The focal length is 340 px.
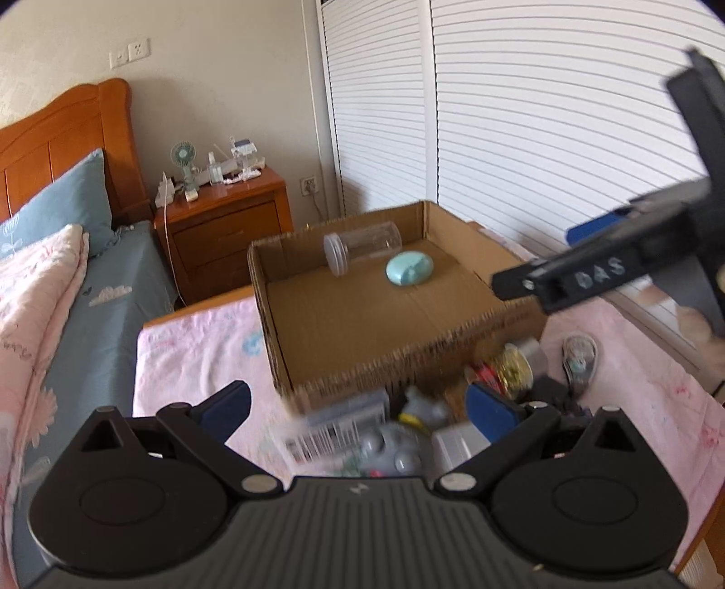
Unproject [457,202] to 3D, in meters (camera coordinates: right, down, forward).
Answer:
(0.244, -0.250, 0.781)

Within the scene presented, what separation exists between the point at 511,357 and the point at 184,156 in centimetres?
123.8

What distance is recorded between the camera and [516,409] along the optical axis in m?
0.096

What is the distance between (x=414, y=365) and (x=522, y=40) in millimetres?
595

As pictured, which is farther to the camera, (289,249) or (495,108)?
(495,108)

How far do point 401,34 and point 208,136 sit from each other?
0.874 metres

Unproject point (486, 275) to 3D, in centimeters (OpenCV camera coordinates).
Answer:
(14.7, -3.3, 36.9)

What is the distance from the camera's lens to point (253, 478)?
2.42 inches

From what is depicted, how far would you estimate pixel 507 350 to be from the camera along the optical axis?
0.257 metres

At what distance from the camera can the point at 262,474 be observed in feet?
0.209

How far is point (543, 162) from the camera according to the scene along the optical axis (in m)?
0.507

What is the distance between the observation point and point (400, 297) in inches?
14.64

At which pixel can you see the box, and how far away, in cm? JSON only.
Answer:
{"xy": [340, 433], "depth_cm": 23.2}

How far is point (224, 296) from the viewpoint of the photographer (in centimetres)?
43.5

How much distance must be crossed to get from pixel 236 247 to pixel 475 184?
0.806 m

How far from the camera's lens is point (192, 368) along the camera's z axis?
334 millimetres

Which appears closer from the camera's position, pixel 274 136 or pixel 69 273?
pixel 69 273

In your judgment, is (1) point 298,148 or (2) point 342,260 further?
(1) point 298,148
